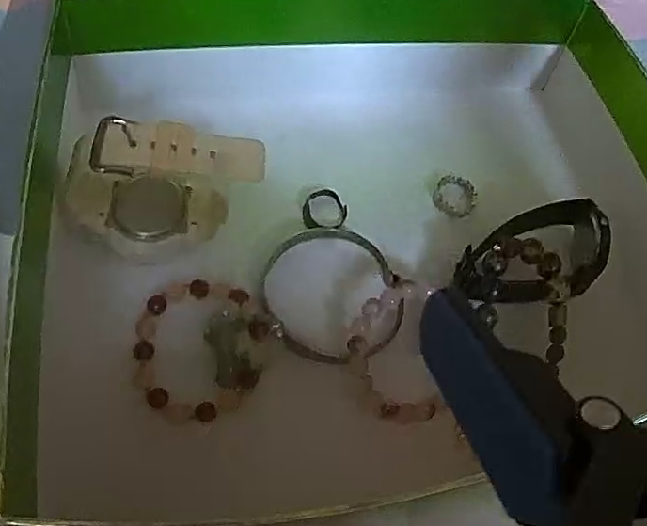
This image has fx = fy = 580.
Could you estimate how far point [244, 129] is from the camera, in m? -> The depth is 0.272 m.
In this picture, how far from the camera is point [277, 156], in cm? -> Its depth is about 26.8 cm.
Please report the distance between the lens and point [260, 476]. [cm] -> Point [260, 476] sits about 20.0 cm away.
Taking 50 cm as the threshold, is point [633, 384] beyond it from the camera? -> No.
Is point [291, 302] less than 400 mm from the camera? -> Yes.
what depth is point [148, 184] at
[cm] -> 22.7 cm, roughly.
